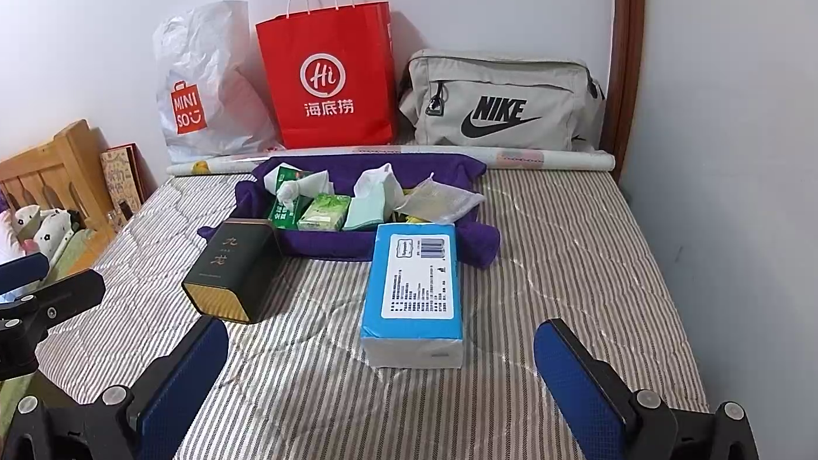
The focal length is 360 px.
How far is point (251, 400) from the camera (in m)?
0.31
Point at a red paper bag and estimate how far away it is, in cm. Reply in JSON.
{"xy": [331, 75], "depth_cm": 60.7}
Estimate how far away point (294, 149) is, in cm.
71.8
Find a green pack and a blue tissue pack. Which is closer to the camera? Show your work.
Green pack: at (325, 212), depth ≈ 49.6 cm
Blue tissue pack: at (416, 292), depth ≈ 32.9 cm
Comparison: 32.9 < 49.6
Closer to the camera: blue tissue pack
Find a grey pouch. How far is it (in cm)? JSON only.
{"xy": [503, 98], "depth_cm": 56.7}
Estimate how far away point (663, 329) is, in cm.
30.5
